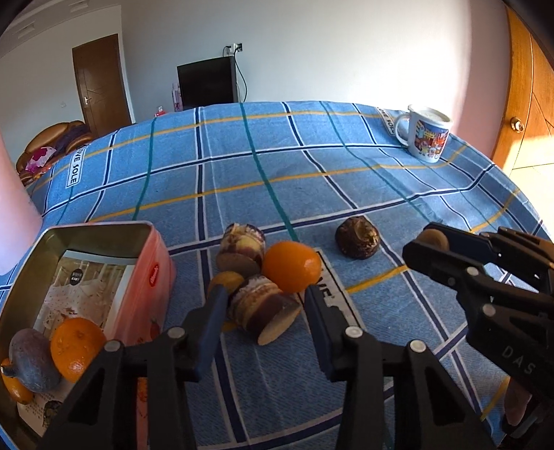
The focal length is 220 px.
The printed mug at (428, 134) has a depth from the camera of 31.5 cm.
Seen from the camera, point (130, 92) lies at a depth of 281.8 cm.
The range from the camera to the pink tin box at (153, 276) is 12.1 cm.
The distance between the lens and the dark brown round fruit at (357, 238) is 16.8 cm.
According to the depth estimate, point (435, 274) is 9.4 cm from the camera.
